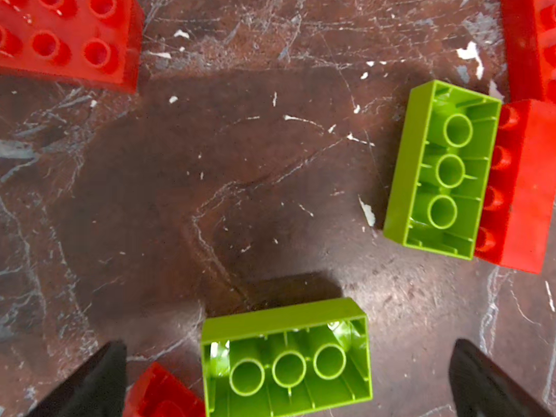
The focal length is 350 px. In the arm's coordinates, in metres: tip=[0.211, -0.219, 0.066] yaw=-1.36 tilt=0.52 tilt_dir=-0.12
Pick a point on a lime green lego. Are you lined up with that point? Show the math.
Lime green lego: pixel (287, 362)
Going straight down, the gripper lands at: (258, 292)
Offset right in the image ~ 0.009 m
Offset up in the image ~ -0.020 m
Image right, in the arm's axes = (cos(yaw), sin(yaw)) = (cos(-1.36), sin(-1.36)) = (0.209, -0.978)
Image up, in the arm's axes = (-sin(yaw), cos(yaw)) = (0.978, 0.209)
Move = offset right * image right + offset up * image up = 0.009 * (0.209, -0.978) + (-0.020) * (0.978, 0.209) = (-0.018, -0.013) m
Target = tip + move = (0.211, -0.219) + (-0.018, -0.013) = (0.193, -0.232) m
Length of the move = sqrt((-0.018)**2 + (-0.013)**2) = 0.022 m
Lined up (within 0.02 m)? 0.022 >= 0.02, so no
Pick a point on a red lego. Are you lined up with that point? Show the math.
Red lego: pixel (532, 129)
Going straight down, the gripper lands at: (258, 292)
Offset right in the image ~ 0.106 m
Offset up in the image ~ 0.064 m
Image right, in the arm's axes = (cos(yaw), sin(yaw)) = (cos(-1.36), sin(-1.36)) = (0.209, -0.978)
Image up, in the arm's axes = (-sin(yaw), cos(yaw)) = (0.978, 0.209)
Move = offset right * image right + offset up * image up = 0.106 * (0.209, -0.978) + 0.064 * (0.978, 0.209) = (0.085, -0.090) m
Target = tip + move = (0.211, -0.219) + (0.085, -0.090) = (0.296, -0.309) m
Length of the move = sqrt(0.085**2 + (-0.090)**2) = 0.124 m
Lined up (within 0.02 m)? 0.124 >= 0.02, so no
